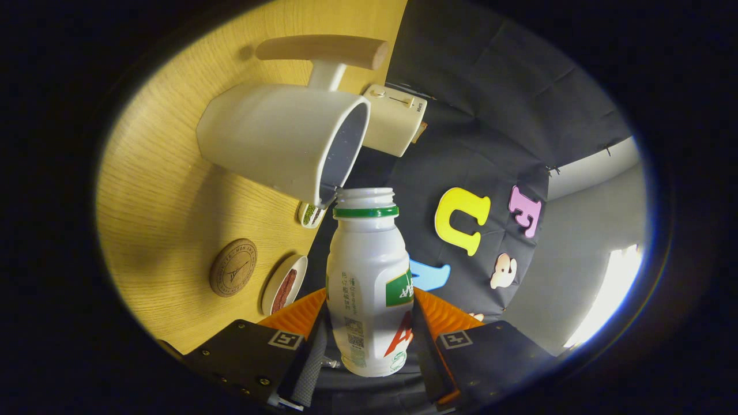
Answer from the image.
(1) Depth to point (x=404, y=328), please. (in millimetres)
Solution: 97 millimetres
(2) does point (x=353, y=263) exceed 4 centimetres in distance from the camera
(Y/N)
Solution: Y
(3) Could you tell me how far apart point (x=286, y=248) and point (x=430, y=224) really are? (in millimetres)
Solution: 516 millimetres
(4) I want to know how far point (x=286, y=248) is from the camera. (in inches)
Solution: 13.2 inches
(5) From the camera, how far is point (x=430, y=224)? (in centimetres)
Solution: 67.8 centimetres
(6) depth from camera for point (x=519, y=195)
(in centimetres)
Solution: 71.1 centimetres
